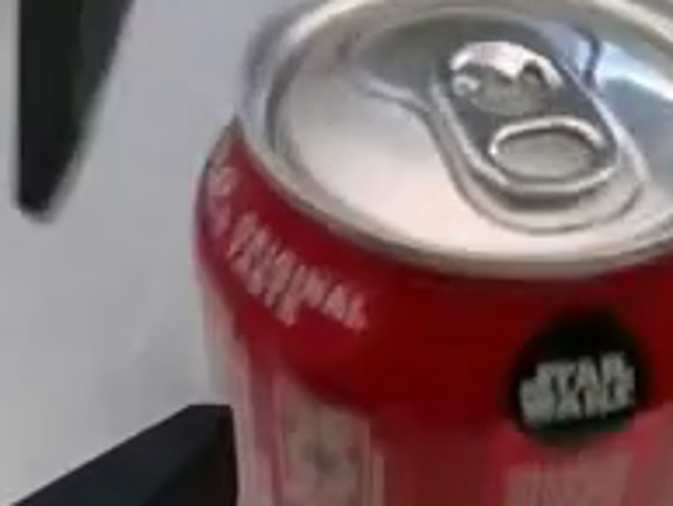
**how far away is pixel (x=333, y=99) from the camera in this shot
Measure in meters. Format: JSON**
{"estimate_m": 0.114}

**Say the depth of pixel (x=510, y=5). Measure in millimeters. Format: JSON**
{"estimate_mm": 125}

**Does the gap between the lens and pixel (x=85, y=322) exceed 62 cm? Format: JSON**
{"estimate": false}

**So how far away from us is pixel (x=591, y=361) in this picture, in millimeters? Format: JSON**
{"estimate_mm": 101}

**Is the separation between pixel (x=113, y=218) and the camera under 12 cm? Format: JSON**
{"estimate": false}

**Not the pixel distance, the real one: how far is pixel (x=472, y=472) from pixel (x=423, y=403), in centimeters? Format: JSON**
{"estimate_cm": 1.0}

